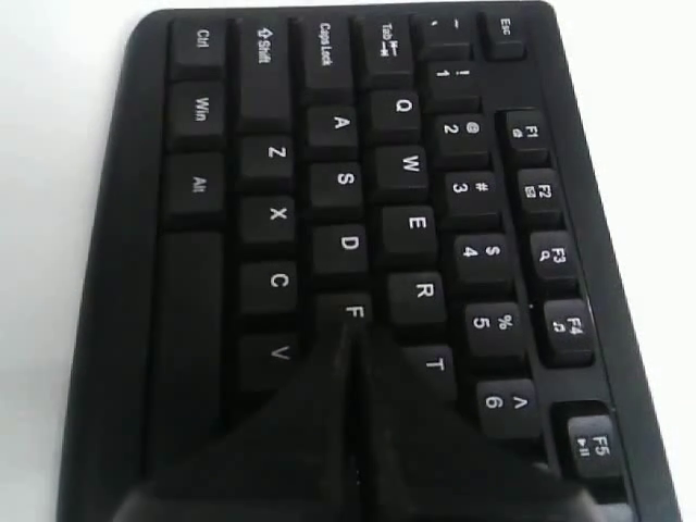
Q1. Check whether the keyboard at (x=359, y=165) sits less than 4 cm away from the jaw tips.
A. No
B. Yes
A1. A. No

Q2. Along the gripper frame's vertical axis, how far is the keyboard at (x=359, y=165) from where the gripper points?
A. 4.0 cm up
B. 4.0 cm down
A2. A. 4.0 cm up

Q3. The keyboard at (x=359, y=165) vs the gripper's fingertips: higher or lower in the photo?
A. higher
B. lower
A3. A. higher

